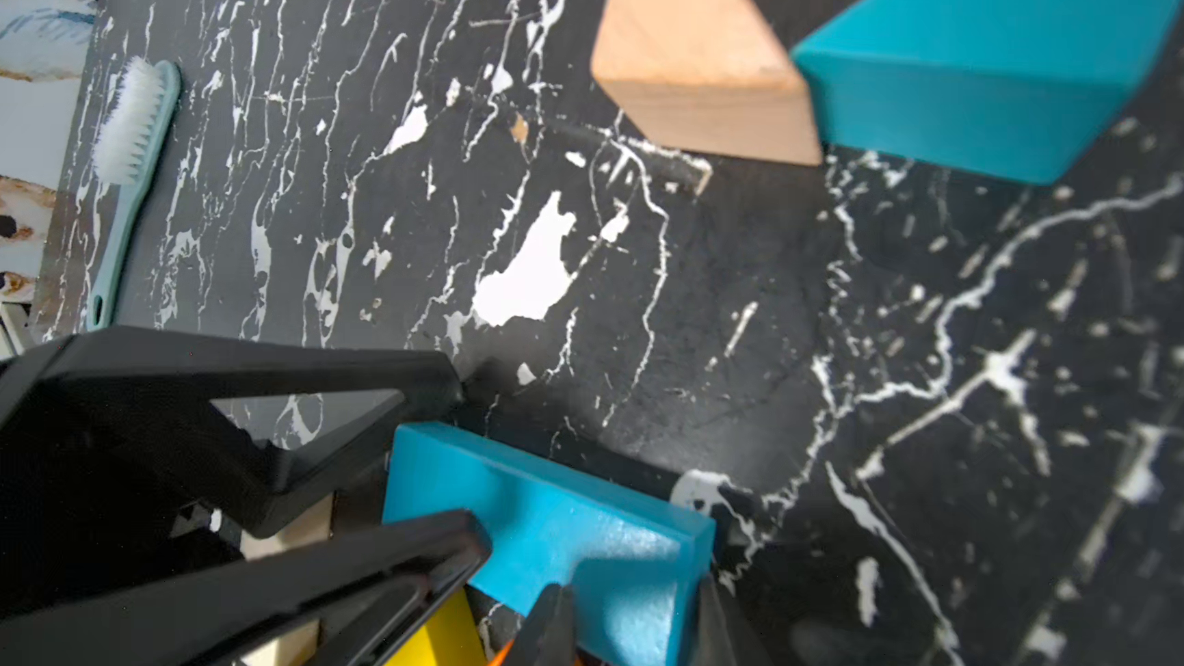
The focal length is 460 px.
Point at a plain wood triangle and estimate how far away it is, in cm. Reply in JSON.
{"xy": [690, 60], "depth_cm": 7.8}
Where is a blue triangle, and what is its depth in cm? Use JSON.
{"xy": [978, 69], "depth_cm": 5.9}
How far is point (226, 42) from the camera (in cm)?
22.8
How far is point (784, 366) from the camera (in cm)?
9.5
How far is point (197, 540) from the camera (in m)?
0.112
